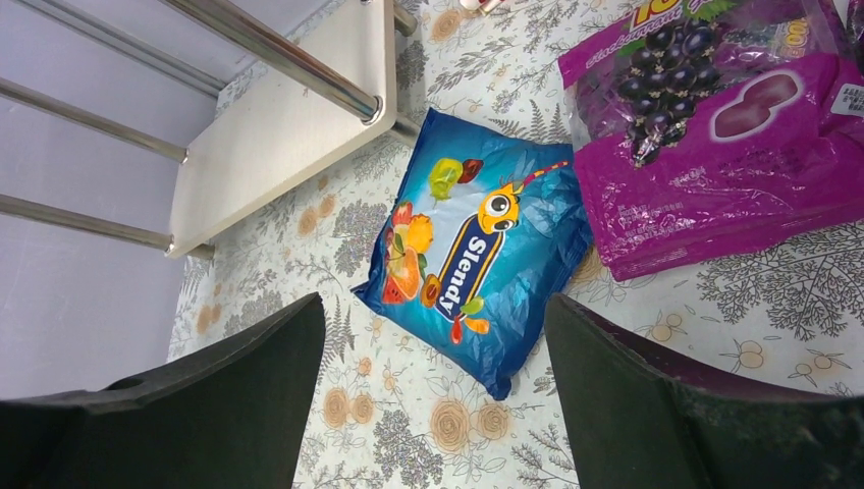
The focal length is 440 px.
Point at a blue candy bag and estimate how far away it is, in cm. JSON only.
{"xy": [484, 238], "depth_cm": 33.1}
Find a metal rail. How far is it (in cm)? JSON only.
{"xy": [16, 208], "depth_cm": 54.1}
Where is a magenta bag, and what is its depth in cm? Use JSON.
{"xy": [715, 84], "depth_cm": 22.2}
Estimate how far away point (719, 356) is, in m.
0.252
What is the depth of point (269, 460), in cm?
10.1
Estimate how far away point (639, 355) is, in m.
0.090
